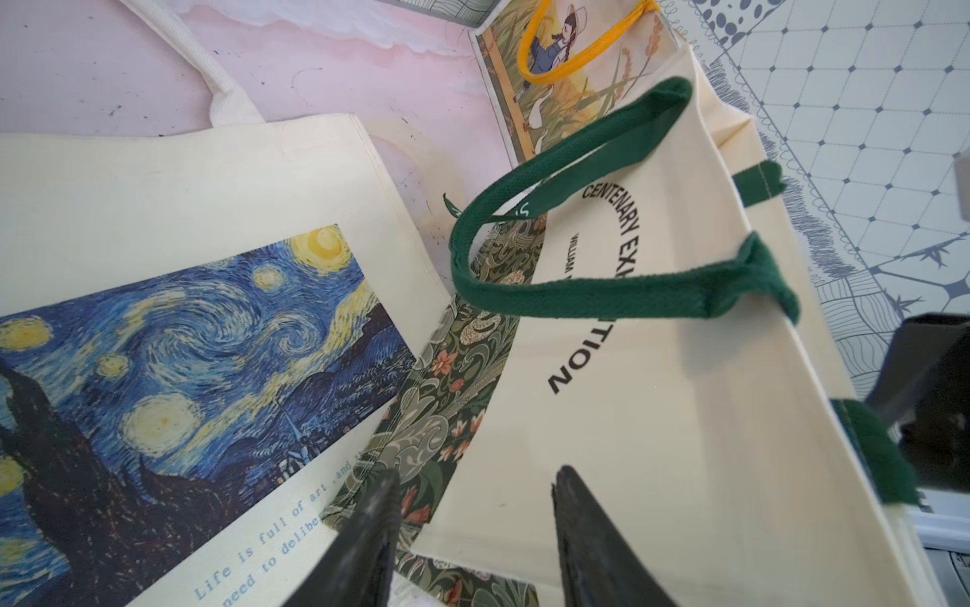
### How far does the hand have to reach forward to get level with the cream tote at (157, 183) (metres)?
0.177 metres

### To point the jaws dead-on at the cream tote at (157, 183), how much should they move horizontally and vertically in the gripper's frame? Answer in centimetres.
21.9 centimetres left, 4.7 centimetres up

